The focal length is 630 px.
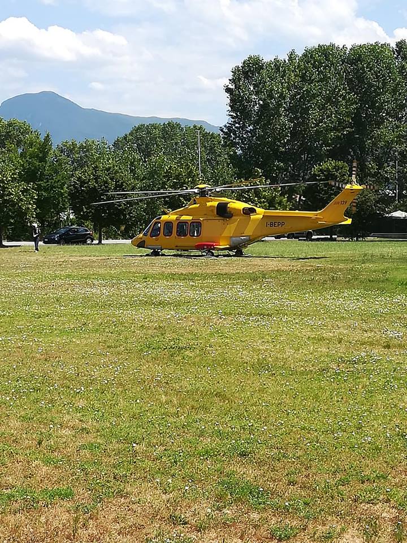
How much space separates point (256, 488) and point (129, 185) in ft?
178

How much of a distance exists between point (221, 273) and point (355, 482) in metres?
18.0

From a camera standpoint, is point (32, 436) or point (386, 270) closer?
point (32, 436)

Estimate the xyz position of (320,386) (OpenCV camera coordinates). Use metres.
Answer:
(1.59, 1.56, 8.55)

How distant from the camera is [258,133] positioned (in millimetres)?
76562

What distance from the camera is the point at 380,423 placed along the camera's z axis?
7.10m

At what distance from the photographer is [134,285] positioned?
65.4ft

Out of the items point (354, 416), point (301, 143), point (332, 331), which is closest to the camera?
point (354, 416)

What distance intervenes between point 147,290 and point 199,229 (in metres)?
13.7

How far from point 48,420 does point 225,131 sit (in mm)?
73841

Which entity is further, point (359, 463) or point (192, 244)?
point (192, 244)

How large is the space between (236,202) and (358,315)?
18.7 m

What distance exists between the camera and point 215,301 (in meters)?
16.4

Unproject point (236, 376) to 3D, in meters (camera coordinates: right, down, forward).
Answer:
(0.47, 1.52, 9.11)

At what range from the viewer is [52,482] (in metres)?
5.69

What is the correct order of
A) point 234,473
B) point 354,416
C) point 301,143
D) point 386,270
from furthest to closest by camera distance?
point 301,143
point 386,270
point 354,416
point 234,473

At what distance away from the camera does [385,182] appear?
254 feet

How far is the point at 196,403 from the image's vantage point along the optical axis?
7891 millimetres

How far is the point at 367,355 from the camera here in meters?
10.3

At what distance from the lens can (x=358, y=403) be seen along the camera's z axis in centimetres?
780

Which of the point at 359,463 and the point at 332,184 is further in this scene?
the point at 332,184

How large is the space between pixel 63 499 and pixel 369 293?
45.0 feet

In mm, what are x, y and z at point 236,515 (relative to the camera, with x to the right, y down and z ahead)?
(264, 1983, 5117)
